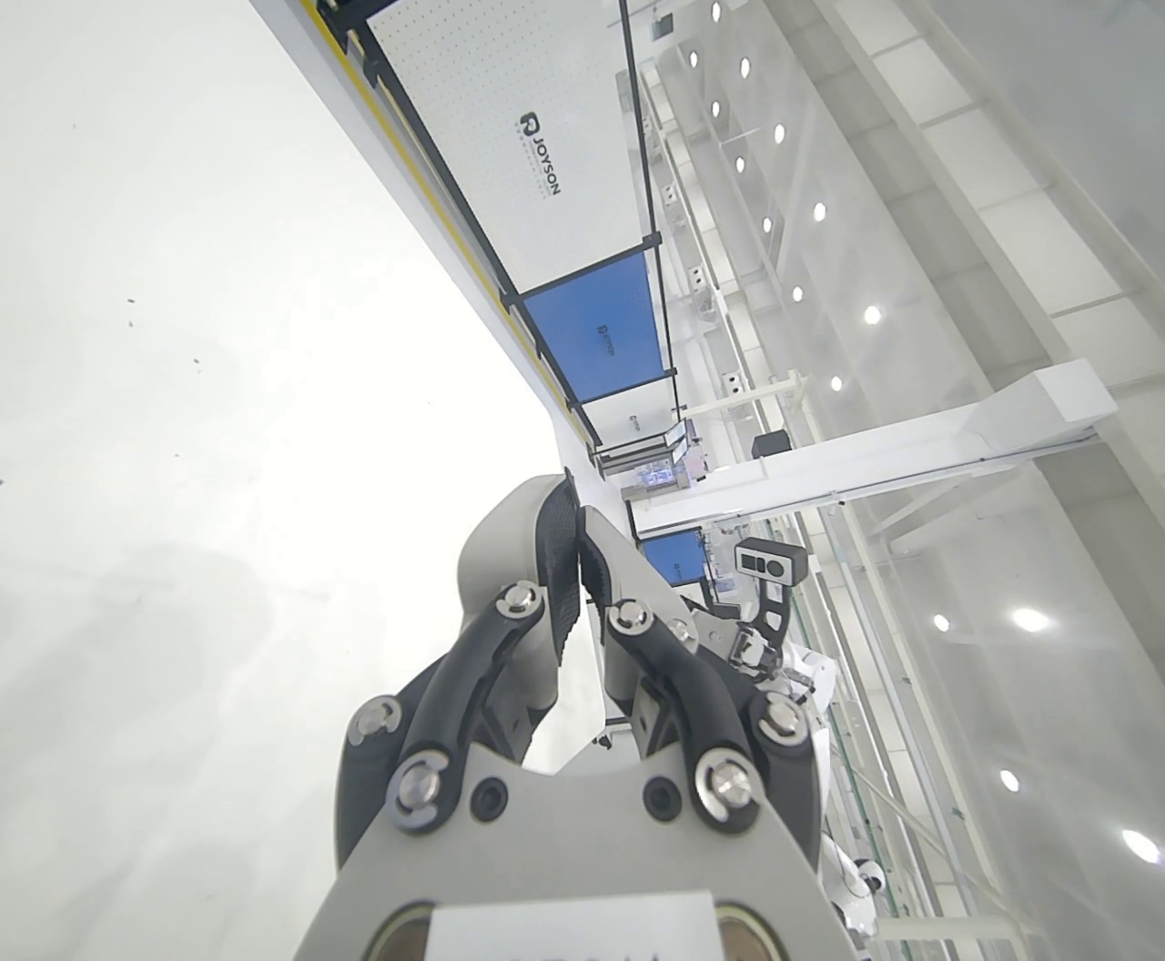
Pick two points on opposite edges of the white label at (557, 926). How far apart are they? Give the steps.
Real size ≈ 3.2 cm
Opposite edges: (430, 926), (716, 926)
Size in the image = 716 − 430 = 286 px
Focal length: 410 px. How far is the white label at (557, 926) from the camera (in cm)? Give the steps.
Depth = focal length × real size / size in the image = 410 × 3.2 / 286 = 4.6 cm
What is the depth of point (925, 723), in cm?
360.9
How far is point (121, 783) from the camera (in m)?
0.131
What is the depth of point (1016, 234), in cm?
254.1
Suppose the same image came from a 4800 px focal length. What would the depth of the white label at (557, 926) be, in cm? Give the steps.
Depth = focal length × real size / size in the image = 4800 × 3.2 / 286 = 53.7 cm
